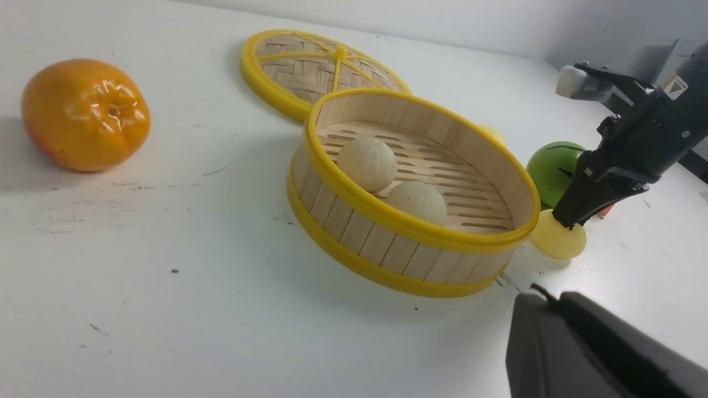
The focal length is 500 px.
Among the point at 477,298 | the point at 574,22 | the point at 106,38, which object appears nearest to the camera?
the point at 477,298

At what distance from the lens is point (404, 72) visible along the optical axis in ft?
2.522

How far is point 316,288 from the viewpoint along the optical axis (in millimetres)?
367

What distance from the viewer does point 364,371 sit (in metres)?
0.325

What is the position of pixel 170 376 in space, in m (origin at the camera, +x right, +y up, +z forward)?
(-0.104, -0.095, 0.280)

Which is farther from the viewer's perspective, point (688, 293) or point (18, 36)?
point (688, 293)

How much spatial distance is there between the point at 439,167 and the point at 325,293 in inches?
8.26

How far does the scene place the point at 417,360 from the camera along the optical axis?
348 mm

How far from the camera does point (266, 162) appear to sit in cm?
46.3

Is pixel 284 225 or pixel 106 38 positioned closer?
pixel 284 225

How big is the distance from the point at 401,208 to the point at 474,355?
0.122 meters

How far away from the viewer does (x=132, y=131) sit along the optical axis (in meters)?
0.363

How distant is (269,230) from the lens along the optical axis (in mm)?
396

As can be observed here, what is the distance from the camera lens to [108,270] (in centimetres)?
31.9

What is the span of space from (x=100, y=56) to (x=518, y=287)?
0.463m

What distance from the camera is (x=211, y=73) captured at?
1.817 feet

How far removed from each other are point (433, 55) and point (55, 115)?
67.9cm

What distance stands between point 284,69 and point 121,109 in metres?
0.244

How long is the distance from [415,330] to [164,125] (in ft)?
0.933

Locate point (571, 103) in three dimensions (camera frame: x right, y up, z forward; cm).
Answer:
(39.8, 18.9, 93.3)

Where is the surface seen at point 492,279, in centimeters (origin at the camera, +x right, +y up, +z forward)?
(11.6, -6.3, 42.8)

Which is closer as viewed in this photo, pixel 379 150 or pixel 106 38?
pixel 379 150

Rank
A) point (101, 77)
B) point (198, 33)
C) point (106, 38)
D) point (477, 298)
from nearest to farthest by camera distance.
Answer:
point (101, 77)
point (477, 298)
point (106, 38)
point (198, 33)
